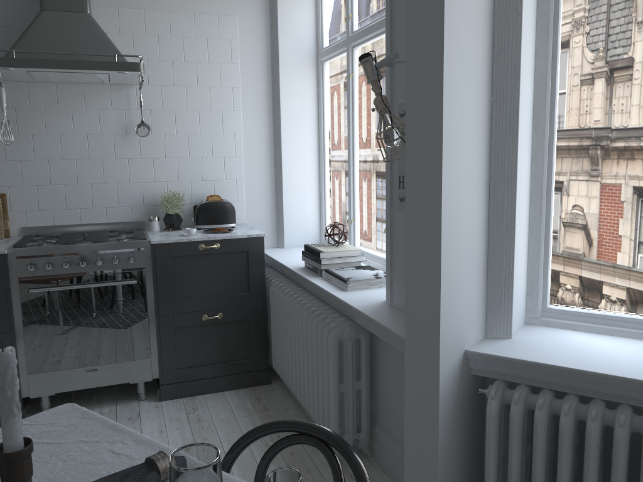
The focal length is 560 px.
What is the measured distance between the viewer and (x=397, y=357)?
255cm

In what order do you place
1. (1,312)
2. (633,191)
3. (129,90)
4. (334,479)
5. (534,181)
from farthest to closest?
(129,90), (1,312), (534,181), (633,191), (334,479)

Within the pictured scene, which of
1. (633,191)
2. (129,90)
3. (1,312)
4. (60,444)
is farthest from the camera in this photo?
(129,90)

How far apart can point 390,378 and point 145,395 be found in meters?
1.76

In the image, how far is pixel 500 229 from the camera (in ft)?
6.60

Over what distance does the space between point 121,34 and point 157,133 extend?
0.68 metres

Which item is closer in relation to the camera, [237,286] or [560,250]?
[560,250]

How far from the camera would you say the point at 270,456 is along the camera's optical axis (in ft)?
4.24

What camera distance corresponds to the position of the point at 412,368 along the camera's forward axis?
1.88m

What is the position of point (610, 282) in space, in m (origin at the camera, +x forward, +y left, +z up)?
(2.09, -1.09, -0.15)

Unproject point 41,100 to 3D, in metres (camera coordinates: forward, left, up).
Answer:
(3.64, 1.83, 0.92)

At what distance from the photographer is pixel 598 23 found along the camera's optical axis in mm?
2004

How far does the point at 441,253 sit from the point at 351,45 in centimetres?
224

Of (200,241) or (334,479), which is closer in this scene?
(334,479)

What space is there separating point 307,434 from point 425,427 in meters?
0.74

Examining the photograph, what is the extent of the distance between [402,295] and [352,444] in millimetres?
837

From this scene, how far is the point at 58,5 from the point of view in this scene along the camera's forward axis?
3.33 meters

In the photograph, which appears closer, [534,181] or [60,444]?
[60,444]

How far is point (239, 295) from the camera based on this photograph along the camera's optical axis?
11.9 ft

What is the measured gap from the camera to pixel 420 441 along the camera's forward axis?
190cm

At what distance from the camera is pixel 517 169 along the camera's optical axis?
1.97 metres

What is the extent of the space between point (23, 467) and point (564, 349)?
1734 millimetres

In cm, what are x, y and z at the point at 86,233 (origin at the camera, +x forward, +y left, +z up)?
(371, 156, 5)
